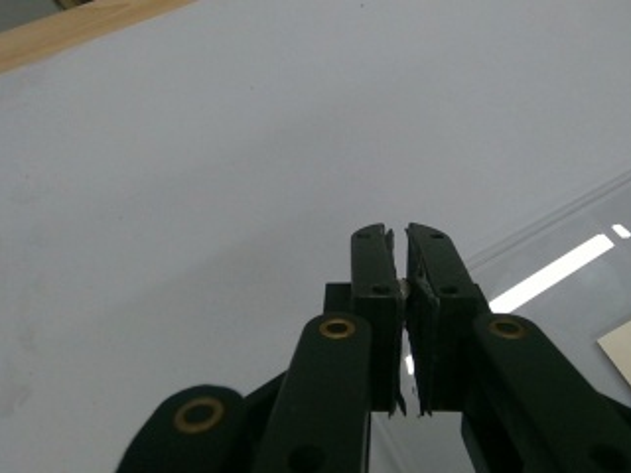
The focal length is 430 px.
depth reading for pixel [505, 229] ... 17 cm.
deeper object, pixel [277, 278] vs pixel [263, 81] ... Pixel [263, 81].
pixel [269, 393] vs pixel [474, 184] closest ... Pixel [269, 393].
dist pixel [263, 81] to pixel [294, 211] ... 8 cm.
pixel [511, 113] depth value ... 20 cm.
